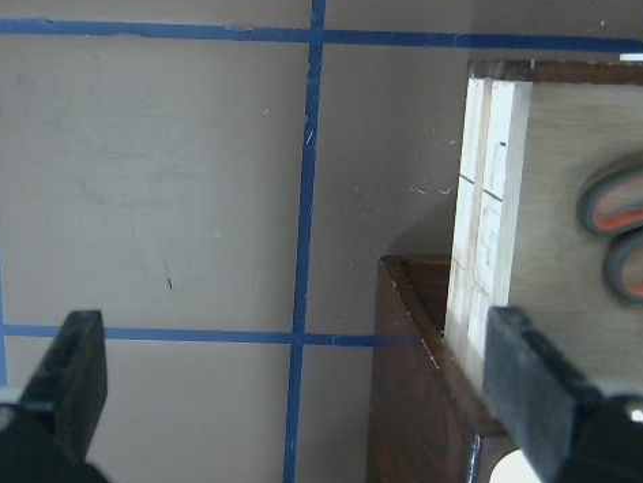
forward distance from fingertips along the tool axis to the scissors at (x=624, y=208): 19 cm
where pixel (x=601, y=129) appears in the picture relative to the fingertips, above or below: above
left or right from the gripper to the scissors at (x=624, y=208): right
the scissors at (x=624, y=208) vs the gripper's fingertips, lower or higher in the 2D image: higher
